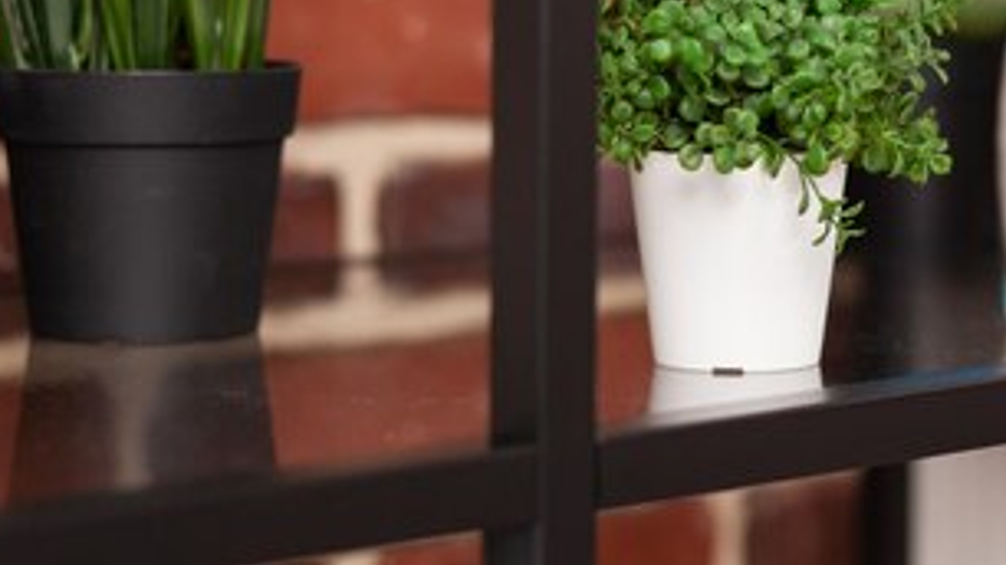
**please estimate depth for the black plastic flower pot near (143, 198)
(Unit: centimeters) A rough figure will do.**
139 cm

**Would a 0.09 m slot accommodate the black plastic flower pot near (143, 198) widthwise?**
no

